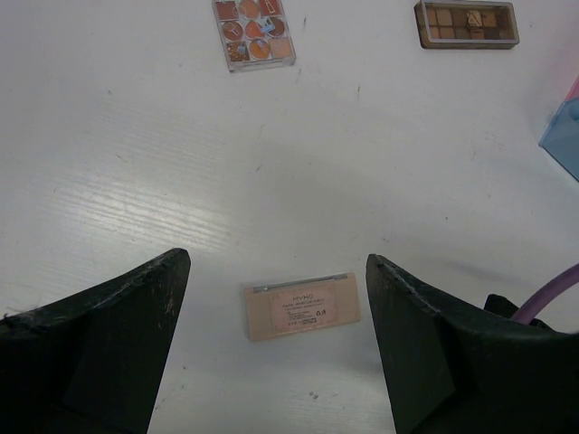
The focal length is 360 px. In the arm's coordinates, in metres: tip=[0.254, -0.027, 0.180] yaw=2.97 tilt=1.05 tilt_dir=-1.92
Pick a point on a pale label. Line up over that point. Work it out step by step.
Pale label: at (308, 307)
Spot straight below the gripper: (227, 265)
Error right in the picture ≈ 0.072 m
Error up in the picture ≈ -0.037 m
Picture right, in the arm's axes = (cos(yaw), sin(yaw)) = (cos(2.97), sin(2.97)) = (-0.985, 0.171)
Picture up, in the arm's axes = (-sin(yaw), cos(yaw)) = (-0.171, -0.985)
Move = error right · picture right + error up · picture up = 0.072 · (-0.985, 0.171) + (-0.037) · (-0.171, -0.985) = (-0.065, 0.049) m
Goal = tip + move = (0.254, -0.027) + (-0.065, 0.049) = (0.189, 0.022) m
Distance to move = √((-0.065)² + 0.049²) = 0.081 m
Lined up to begin with (within 0.02 m)? 0.081 ≥ 0.02, so no
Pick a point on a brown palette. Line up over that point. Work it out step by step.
Brown palette: at (450, 24)
Spot straight below the gripper: (227, 265)
Error right in the picture ≈ 0.238 m
Error up in the picture ≈ 0.270 m
Picture right, in the arm's axes = (cos(yaw), sin(yaw)) = (cos(2.97), sin(2.97)) = (-0.985, 0.171)
Picture up, in the arm's axes = (-sin(yaw), cos(yaw)) = (-0.171, -0.985)
Move = error right · picture right + error up · picture up = 0.238 · (-0.985, 0.171) + 0.270 · (-0.171, -0.985) = (-0.281, -0.225) m
Goal = tip + move = (0.254, -0.027) + (-0.281, -0.225) = (-0.027, -0.252) m
Distance to move = √((-0.281)² + (-0.225)²) = 0.360 m
Lined up to begin with (within 0.02 m)? 0.360 ≥ 0.02, so no
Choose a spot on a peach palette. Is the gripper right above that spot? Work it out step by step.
Peach palette: at (256, 40)
Spot straight below the gripper: (227, 265)
Error right in the picture ≈ 0.019 m
Error up in the picture ≈ 0.210 m
Picture right, in the arm's axes = (cos(yaw), sin(yaw)) = (cos(2.97), sin(2.97)) = (-0.985, 0.171)
Picture up, in the arm's axes = (-sin(yaw), cos(yaw)) = (-0.171, -0.985)
Move = error right · picture right + error up · picture up = 0.019 · (-0.985, 0.171) + 0.210 · (-0.171, -0.985) = (-0.055, -0.204) m
Goal = tip + move = (0.254, -0.027) + (-0.055, -0.204) = (0.199, -0.231) m
Distance to move = √((-0.055)² + (-0.204)²) = 0.211 m
Lined up (within 0.02 m)? 0.211 ≥ 0.02, so no
